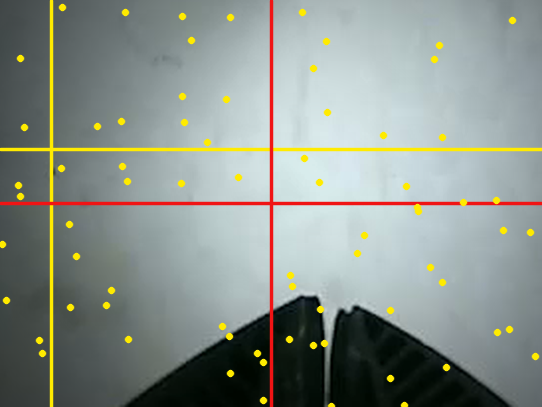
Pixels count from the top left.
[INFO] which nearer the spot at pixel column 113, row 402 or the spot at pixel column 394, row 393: spot at pixel column 394, row 393
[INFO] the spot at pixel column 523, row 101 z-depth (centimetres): 23.5
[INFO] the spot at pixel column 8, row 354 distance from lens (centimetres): 23.9
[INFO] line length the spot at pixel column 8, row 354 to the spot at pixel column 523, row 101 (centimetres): 15.0
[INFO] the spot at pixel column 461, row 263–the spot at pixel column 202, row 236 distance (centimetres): 6.9
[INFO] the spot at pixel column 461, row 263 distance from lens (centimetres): 22.5
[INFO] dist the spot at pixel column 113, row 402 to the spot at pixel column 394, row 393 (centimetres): 13.0
